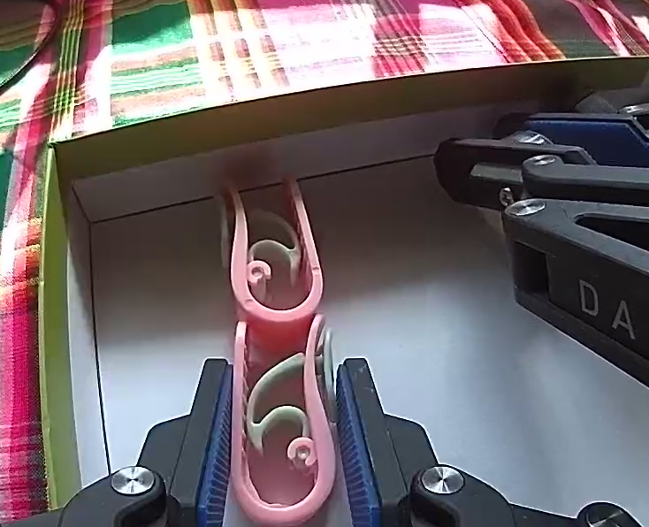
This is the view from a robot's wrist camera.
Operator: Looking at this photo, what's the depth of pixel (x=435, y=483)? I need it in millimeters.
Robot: I'd say 80 millimeters.
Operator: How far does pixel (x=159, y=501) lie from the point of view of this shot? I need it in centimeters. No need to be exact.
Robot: It's about 7 centimeters away.
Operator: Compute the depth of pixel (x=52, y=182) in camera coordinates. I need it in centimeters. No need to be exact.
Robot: About 12 centimeters from the camera.
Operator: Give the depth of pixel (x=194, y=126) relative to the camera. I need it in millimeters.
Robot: The camera is 137 millimeters from pixel (x=194, y=126).
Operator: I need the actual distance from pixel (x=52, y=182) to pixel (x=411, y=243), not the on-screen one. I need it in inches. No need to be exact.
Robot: Just about 4 inches.
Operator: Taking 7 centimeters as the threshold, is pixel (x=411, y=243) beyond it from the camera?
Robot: yes
